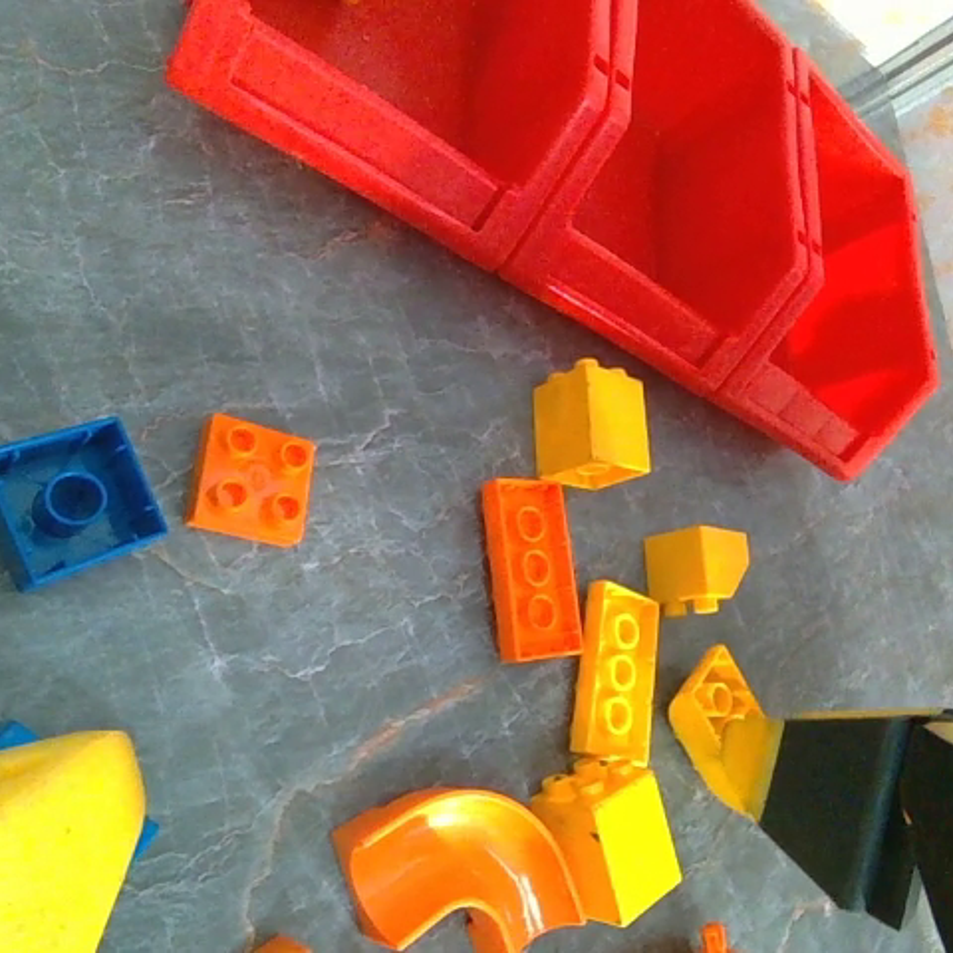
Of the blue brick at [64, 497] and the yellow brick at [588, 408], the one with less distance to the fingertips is the blue brick.
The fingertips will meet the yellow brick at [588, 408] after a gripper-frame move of 2.6 cm right, 3.1 cm down and 20.5 cm forward.
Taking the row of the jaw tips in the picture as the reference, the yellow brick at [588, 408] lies above it.
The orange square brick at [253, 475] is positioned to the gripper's left.
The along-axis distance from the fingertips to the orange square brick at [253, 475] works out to 13.0 cm.
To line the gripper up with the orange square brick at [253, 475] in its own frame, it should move 7.5 cm left and 2.4 cm down.
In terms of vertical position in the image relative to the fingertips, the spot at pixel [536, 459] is further up.
